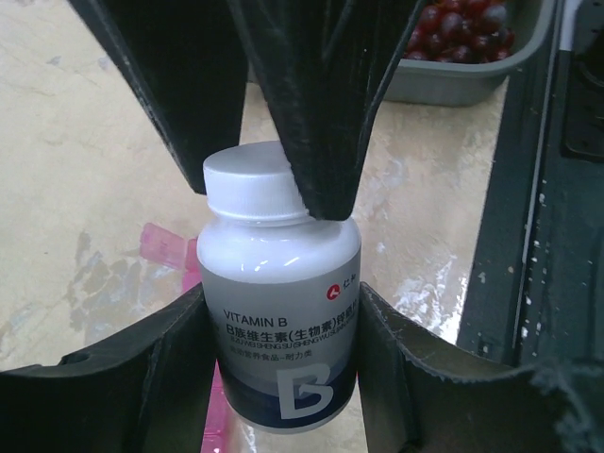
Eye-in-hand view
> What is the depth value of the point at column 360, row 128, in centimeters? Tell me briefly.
The camera sees the point at column 360, row 128 at a depth of 9.0 cm.
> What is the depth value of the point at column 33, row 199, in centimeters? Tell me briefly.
The camera sees the point at column 33, row 199 at a depth of 36.6 cm.
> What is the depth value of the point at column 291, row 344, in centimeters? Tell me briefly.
The camera sees the point at column 291, row 344 at a depth of 10.4 cm.
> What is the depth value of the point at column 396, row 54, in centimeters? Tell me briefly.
The camera sees the point at column 396, row 54 at a depth of 9.0 cm.
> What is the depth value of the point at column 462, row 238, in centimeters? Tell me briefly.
The camera sees the point at column 462, row 238 at a depth of 29.7 cm.
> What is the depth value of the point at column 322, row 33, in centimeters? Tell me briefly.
The camera sees the point at column 322, row 33 at a depth of 6.9 cm.
